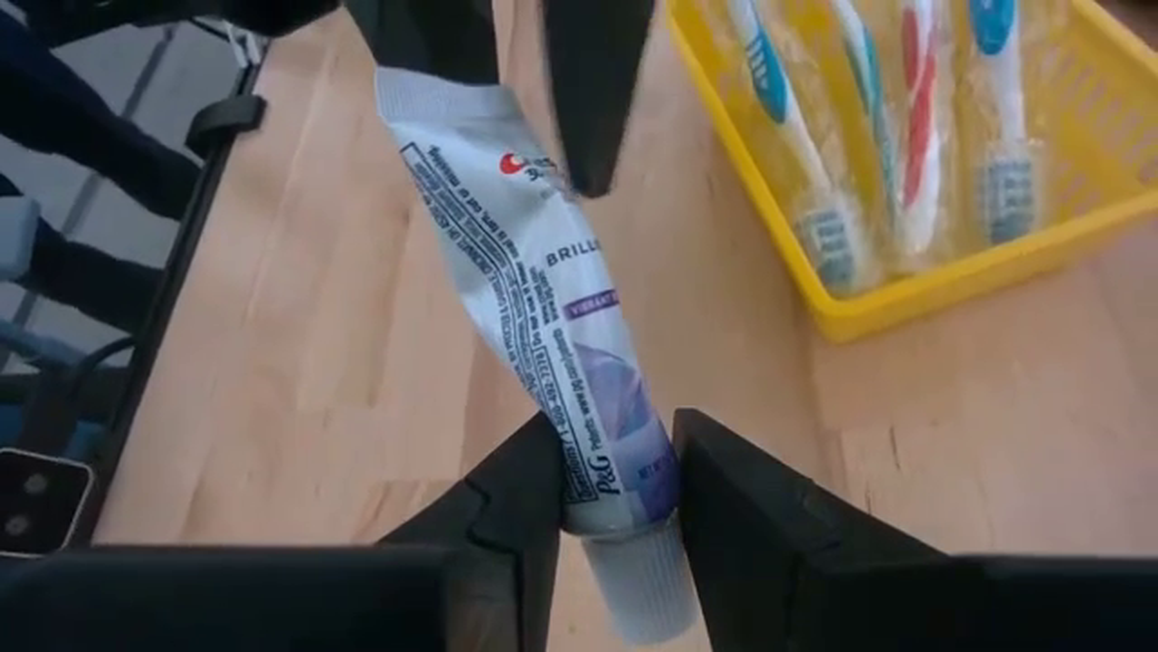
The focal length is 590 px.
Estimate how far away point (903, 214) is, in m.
0.19
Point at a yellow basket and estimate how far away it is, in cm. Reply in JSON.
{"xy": [1091, 89], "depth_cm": 17.6}
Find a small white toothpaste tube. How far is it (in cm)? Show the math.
Position in the image: (516, 238)
Opposite edges: (506, 362), (619, 310)
Span in the image = √((619 - 506)² + (362 - 310)²) = 124 px
Actual span ≈ 2.0 cm
Distance = focal length × actual span / span in the image = 590 × 2.0 / 124 = 9.5 cm
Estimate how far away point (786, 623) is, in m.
0.06
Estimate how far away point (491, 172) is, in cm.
9.2
